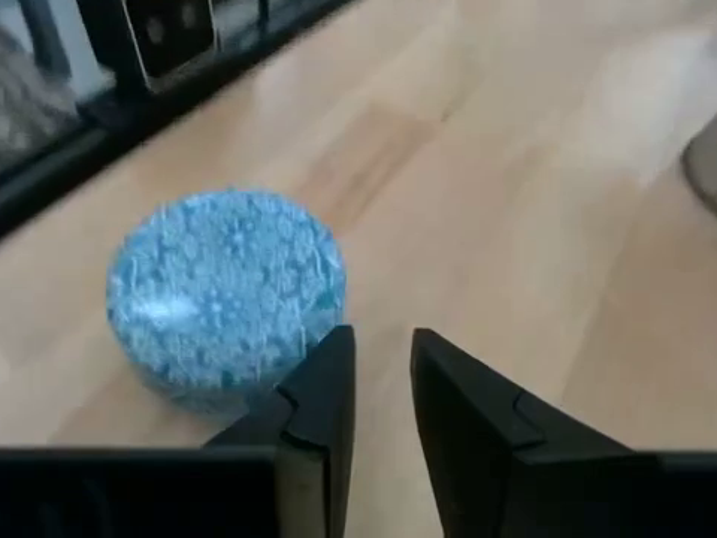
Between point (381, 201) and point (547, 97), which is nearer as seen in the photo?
point (381, 201)

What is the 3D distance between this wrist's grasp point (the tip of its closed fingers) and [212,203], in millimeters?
64

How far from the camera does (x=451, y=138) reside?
220 mm

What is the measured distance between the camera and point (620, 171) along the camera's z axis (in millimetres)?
223

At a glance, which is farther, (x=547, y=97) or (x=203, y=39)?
(x=547, y=97)

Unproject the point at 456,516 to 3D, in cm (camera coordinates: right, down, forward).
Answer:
(1.6, 4.0, 7.9)

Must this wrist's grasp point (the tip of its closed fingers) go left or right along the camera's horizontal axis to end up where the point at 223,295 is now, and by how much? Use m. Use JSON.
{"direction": "left", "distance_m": 0.040}

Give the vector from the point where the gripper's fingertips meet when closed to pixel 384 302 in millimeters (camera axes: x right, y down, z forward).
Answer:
(2, -7, 57)

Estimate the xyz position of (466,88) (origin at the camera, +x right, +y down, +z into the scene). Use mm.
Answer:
(54, -90, 244)

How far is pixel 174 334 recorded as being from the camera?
0.11 meters

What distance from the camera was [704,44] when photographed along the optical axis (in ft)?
0.99

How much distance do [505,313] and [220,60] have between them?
16.4 cm

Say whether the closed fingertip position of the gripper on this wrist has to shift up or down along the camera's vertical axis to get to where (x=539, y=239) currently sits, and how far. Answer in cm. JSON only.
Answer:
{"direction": "up", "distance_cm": 3.0}

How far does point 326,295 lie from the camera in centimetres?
12.1

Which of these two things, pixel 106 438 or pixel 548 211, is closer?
pixel 106 438

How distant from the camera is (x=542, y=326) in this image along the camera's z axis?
170 millimetres

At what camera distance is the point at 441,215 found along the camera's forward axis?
0.633 ft

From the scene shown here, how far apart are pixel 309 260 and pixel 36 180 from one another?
0.12 meters

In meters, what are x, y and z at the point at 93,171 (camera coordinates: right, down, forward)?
(-0.101, -0.037, 0.181)

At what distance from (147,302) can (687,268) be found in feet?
0.65

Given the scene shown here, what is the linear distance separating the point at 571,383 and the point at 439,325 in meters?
0.05

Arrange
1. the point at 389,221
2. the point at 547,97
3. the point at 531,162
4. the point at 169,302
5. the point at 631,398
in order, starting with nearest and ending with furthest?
1. the point at 169,302
2. the point at 631,398
3. the point at 389,221
4. the point at 531,162
5. the point at 547,97

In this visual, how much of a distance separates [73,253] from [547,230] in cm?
17.6

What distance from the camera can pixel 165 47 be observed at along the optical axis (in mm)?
187

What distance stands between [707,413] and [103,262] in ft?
0.68

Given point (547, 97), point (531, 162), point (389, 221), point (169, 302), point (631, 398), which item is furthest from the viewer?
point (547, 97)

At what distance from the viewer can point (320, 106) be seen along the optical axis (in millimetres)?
221
